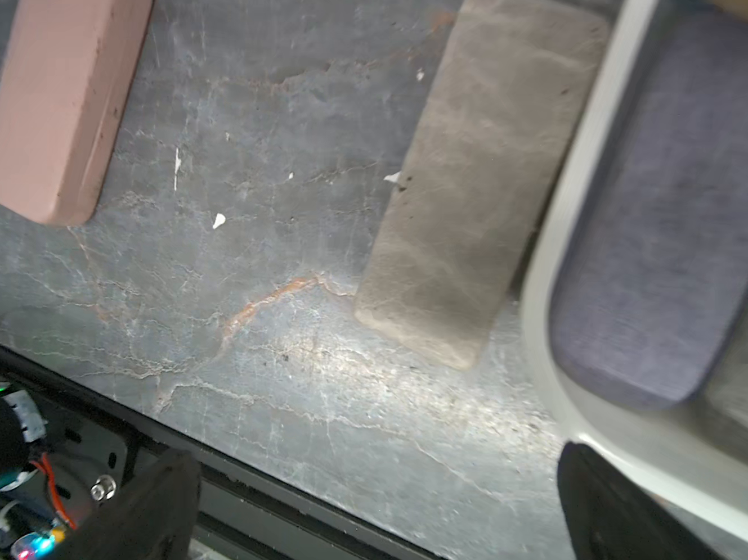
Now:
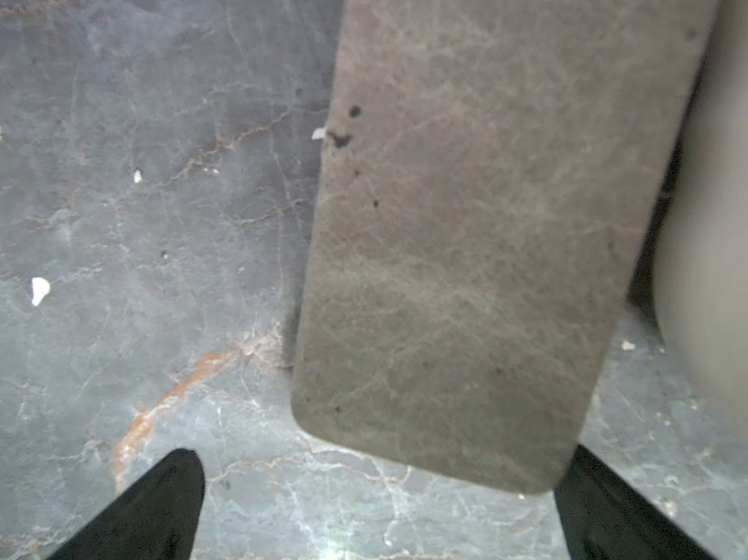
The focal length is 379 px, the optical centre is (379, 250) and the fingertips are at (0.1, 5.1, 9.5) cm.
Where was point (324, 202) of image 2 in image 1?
[389, 213]
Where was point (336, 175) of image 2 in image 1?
[396, 202]
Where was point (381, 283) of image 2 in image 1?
[407, 252]
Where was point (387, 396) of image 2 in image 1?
[399, 305]
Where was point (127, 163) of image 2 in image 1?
[287, 168]
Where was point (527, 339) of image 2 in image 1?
[466, 289]
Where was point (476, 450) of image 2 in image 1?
[436, 339]
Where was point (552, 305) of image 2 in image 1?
[478, 276]
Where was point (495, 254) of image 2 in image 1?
[457, 249]
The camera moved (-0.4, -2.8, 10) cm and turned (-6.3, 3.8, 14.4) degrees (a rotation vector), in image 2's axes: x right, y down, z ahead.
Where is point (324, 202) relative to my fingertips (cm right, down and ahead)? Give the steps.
Match in image 1: (389, 213)
Lens distortion: small, but non-square pixels can throw off triangulation
Depth by eye ≈ 7.9 cm
Right of the camera = (x − centre x) × depth ÷ focal length = (324 − 379) × 7.9 ÷ 379 = -1.1 cm
Down from the camera = (y − centre y) × depth ÷ focal length = (202 − 250) × 7.9 ÷ 379 = -1.0 cm
From the fingertips = (right, down, depth) − fingertips = (-1.1, -1.0, 7.9) − (0.1, 5.1, 9.5) = (-1.2, -6.1, -1.6) cm
Is that point where the fingertips would close? no
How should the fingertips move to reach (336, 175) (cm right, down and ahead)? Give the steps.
Match in image 1: (396, 202)
Lens distortion: small, but non-square pixels can throw off triangulation
Depth by eye ≈ 7.8 cm
Right of the camera = (x − centre x) × depth ÷ focal length = (336 − 379) × 7.8 ÷ 379 = -0.9 cm
Down from the camera = (y − centre y) × depth ÷ focal length = (175 − 250) × 7.8 ÷ 379 = -1.5 cm
From the fingertips = (right, down, depth) − fingertips = (-0.9, -1.5, 7.8) − (0.1, 5.1, 9.5) = (-1.0, -6.6, -1.7) cm
Is that point where the fingertips would close? no
